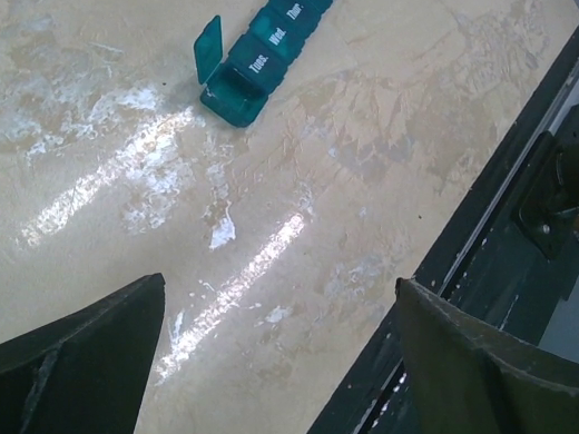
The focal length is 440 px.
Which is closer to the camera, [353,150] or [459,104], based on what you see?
[353,150]

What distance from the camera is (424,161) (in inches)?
15.29

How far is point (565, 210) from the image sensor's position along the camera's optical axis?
1.449 feet

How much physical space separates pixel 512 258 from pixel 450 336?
37.2cm

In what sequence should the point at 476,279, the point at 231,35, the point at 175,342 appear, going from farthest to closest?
the point at 476,279 > the point at 231,35 > the point at 175,342

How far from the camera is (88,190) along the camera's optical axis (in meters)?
0.263

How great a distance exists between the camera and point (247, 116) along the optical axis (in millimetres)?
294

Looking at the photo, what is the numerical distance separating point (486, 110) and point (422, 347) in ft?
1.287

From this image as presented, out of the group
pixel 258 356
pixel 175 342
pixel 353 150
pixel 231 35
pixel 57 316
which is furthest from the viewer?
pixel 353 150

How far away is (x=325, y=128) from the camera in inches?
13.58

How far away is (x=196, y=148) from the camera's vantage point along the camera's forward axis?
0.296m

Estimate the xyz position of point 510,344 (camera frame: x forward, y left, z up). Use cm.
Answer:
(8.7, -4.5, -2.6)

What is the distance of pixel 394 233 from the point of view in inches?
14.24

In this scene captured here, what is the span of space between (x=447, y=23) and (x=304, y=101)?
0.661 ft

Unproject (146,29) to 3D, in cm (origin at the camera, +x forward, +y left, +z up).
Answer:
(29.2, 9.6, 12.6)

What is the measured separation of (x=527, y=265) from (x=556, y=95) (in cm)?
22.4

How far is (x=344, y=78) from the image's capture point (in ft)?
1.184

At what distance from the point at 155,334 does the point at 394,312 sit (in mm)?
252

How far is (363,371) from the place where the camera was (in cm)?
33.0

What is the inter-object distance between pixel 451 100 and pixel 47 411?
42.0 cm

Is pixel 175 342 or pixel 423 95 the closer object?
pixel 175 342

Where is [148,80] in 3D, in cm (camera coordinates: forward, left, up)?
(28.8, 9.3, 9.0)

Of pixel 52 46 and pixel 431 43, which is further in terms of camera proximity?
pixel 431 43
